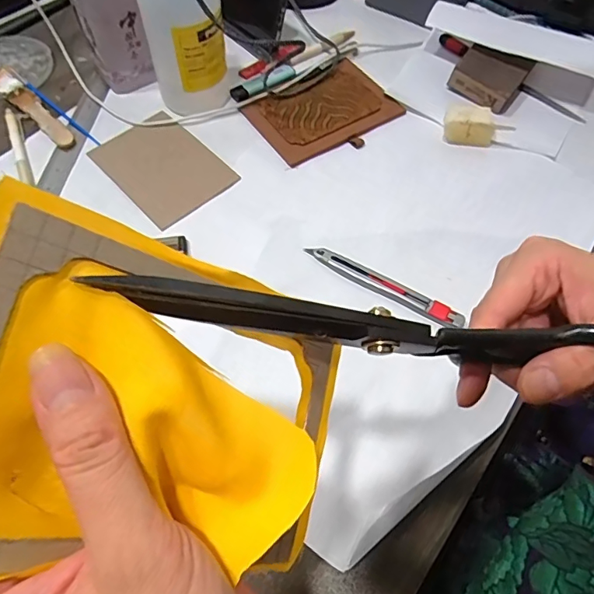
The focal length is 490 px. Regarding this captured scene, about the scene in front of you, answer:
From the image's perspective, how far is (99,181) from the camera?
1.626 ft

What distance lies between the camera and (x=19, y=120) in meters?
0.53

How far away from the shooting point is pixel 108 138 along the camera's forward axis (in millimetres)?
524

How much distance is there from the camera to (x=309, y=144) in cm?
51.2

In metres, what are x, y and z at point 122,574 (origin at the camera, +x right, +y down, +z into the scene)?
(-0.044, 0.070, 0.123)

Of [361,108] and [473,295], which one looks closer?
[473,295]

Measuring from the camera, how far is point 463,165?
511mm

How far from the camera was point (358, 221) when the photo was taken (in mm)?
467

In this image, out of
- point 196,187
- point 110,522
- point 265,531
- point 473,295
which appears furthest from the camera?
point 196,187

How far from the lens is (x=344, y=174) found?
1.631ft

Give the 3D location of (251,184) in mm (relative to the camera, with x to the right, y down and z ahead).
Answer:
(-46, -113, 489)

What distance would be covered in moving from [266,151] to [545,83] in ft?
1.11

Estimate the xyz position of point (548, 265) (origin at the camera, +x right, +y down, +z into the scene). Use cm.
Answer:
(12.1, -1.5, 23.5)

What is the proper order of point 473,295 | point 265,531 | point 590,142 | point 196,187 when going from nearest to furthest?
point 265,531 < point 473,295 < point 196,187 < point 590,142

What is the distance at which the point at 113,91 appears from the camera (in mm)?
562

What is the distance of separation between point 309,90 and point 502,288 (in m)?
0.40

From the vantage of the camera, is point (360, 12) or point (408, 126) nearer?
point (408, 126)

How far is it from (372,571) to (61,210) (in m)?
0.30

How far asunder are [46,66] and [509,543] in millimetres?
667

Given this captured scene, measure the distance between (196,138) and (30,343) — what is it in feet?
1.38

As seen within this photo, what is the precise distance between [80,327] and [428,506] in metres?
0.29

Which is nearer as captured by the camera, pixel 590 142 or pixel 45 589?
pixel 45 589

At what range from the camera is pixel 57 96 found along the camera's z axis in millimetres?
560
